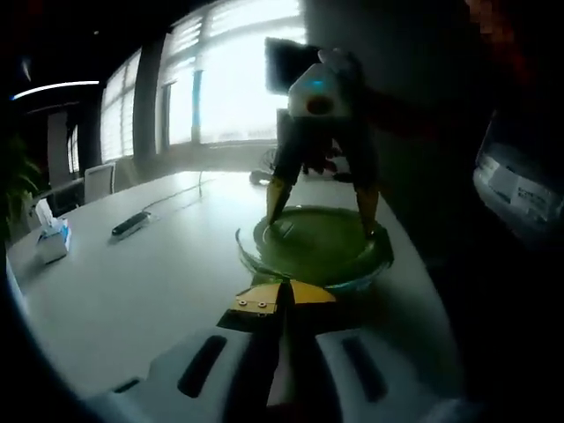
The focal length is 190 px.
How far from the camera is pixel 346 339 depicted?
0.054 meters

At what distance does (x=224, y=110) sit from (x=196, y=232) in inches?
61.00

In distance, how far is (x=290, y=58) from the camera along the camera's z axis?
782 millimetres

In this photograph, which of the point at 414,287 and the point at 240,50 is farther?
the point at 240,50

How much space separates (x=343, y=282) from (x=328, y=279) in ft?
0.042

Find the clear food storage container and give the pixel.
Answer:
(310, 275)

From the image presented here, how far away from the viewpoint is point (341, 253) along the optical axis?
166 mm

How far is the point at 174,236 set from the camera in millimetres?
324

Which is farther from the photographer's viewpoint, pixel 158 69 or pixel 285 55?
pixel 158 69

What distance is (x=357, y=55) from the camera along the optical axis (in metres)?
0.921

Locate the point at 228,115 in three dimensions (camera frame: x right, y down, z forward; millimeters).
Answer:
(-540, -820, 1526)

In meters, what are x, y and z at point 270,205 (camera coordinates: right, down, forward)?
(-0.021, 0.002, 0.228)

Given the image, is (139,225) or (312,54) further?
(312,54)

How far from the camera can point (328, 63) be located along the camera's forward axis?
0.145 metres

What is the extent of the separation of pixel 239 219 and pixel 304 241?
257 mm

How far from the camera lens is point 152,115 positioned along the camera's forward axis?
1.633 metres

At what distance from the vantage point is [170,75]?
1499mm

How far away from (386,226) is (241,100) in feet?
5.190
